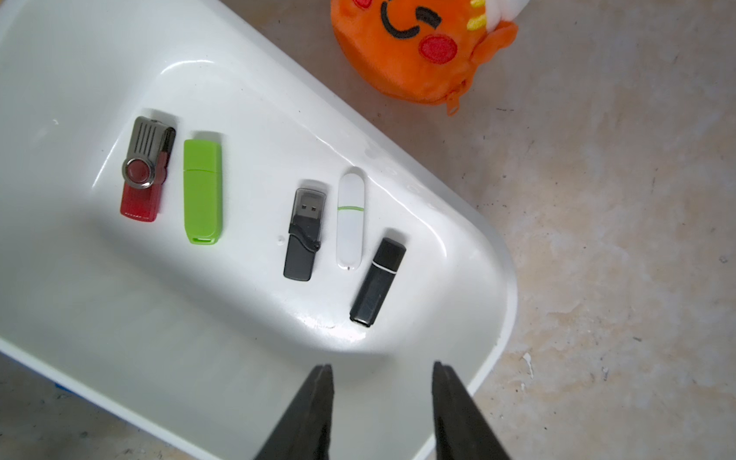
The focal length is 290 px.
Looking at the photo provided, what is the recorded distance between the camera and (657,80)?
0.197 m

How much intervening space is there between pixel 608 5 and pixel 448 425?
0.256 m

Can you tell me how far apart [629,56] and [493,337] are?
202 millimetres

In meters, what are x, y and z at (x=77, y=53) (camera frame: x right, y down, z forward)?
(-0.138, -0.078, 0.136)

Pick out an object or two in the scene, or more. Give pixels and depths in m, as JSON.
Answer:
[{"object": "shallow white tray", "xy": [81, 278], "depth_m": 0.166}]

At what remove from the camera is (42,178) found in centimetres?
16.9

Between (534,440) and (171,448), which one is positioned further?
(534,440)

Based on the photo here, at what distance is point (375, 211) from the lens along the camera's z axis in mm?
194

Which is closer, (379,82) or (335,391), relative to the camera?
(379,82)

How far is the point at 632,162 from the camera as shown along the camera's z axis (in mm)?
206

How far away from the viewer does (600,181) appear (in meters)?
0.206

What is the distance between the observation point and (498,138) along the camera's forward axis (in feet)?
0.641

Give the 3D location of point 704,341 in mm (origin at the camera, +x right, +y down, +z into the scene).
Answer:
(271, 83, 236)

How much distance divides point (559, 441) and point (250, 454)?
238 millimetres

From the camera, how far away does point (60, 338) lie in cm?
13.8

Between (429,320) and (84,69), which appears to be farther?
(429,320)

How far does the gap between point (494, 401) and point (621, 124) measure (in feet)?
0.690

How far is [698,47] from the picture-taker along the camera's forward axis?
0.196m
